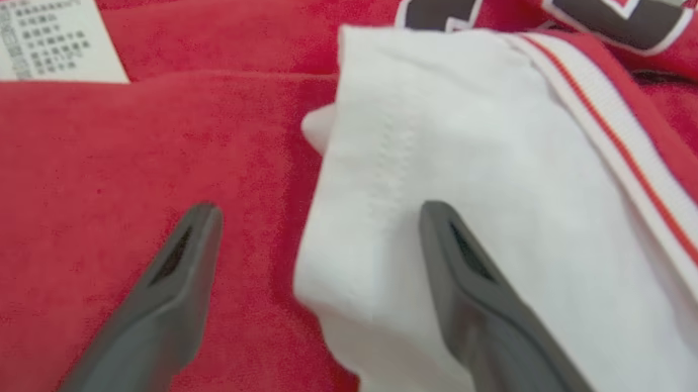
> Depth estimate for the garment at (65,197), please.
It's about 95 millimeters away.
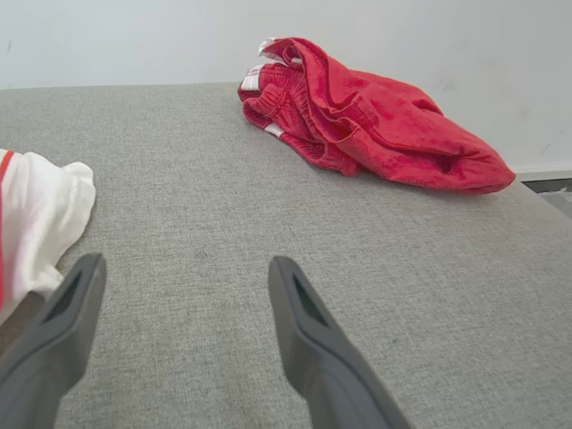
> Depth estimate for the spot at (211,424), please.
It's about 154 millimeters away.
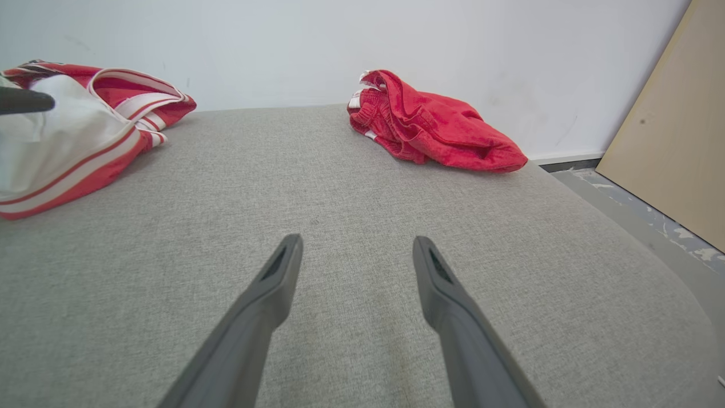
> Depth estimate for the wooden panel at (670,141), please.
It's about 805 millimeters away.
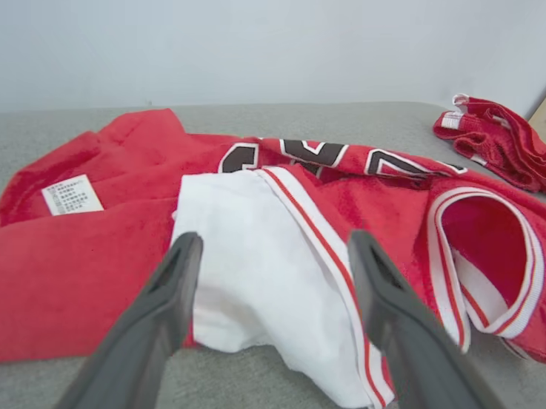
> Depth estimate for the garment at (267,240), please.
It's about 193 millimeters away.
